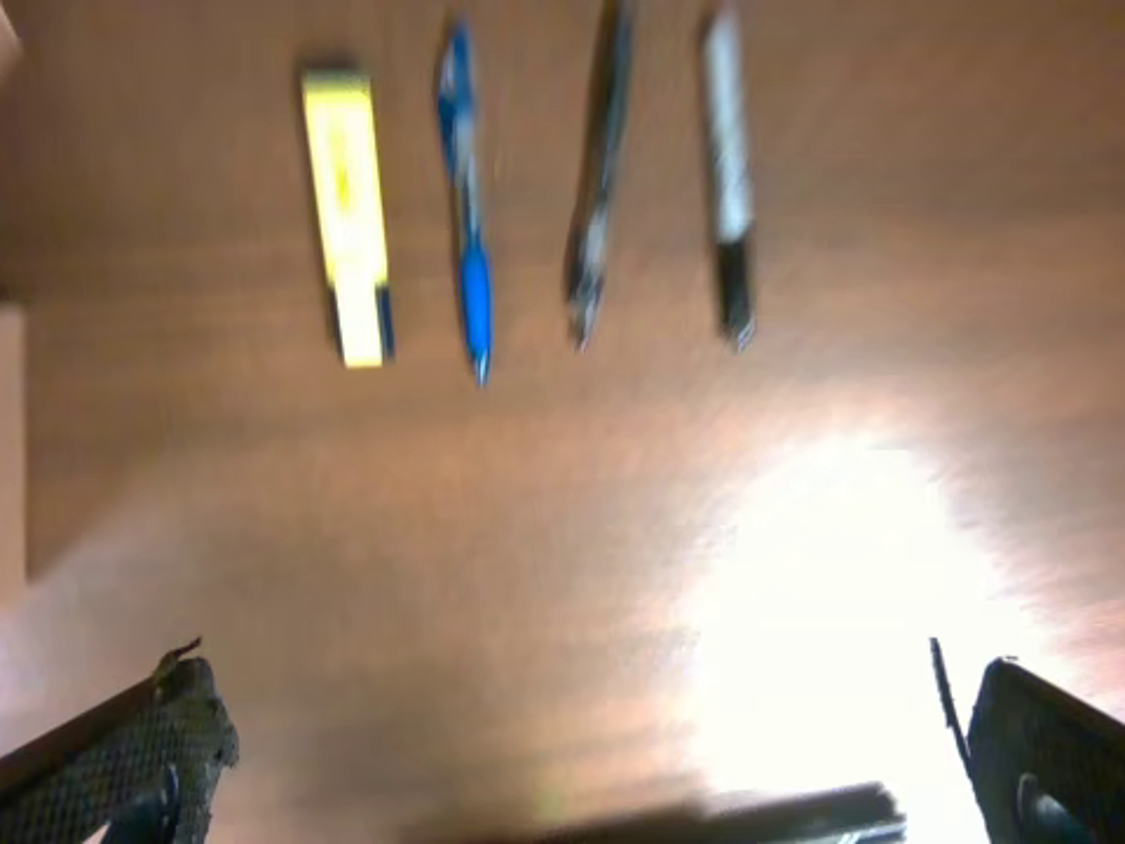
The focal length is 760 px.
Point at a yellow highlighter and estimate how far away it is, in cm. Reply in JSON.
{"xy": [338, 90], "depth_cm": 30.2}
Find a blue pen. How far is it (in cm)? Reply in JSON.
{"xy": [458, 104], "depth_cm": 31.4}
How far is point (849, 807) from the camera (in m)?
0.441
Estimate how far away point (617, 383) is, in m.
0.358
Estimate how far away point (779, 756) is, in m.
0.426
